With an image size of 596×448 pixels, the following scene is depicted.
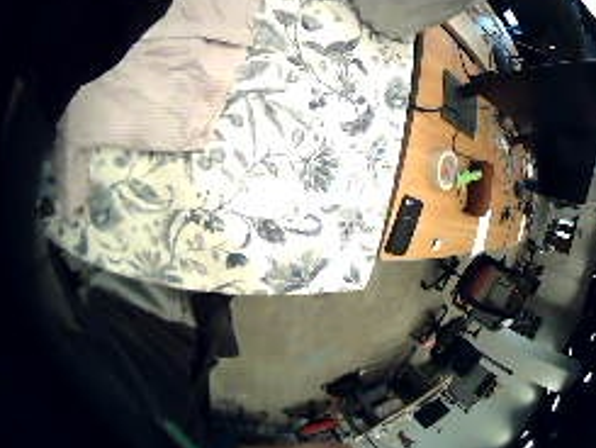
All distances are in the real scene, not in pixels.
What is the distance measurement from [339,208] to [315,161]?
0.082 metres

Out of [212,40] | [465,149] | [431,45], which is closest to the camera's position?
[212,40]

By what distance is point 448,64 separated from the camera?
270 mm

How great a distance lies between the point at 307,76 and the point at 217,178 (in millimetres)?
185

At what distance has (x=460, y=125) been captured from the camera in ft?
1.079

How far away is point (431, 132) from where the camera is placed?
1.078 feet

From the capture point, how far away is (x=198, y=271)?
267mm

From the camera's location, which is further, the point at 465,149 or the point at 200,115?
the point at 465,149

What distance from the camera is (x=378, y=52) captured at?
0.207 m

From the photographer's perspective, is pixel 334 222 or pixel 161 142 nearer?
pixel 161 142

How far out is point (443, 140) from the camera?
0.343 m

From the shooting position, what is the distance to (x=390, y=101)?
0.246 m

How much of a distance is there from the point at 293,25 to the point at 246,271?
37.0cm

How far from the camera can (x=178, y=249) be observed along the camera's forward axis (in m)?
0.248

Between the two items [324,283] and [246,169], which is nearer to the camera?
[246,169]

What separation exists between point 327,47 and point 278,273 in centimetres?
35.6

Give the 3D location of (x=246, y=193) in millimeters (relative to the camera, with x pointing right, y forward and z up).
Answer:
(-68, 245, 39)

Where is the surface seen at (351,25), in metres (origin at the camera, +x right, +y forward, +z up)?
(0.071, 0.180, 0.305)

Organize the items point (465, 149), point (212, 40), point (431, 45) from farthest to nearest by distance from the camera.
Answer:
point (465, 149) → point (431, 45) → point (212, 40)

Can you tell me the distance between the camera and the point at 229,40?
158 mm

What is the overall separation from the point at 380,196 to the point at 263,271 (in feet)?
0.752

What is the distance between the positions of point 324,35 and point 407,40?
0.180m

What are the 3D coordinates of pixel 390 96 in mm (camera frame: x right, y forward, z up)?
(151, 243, 213)
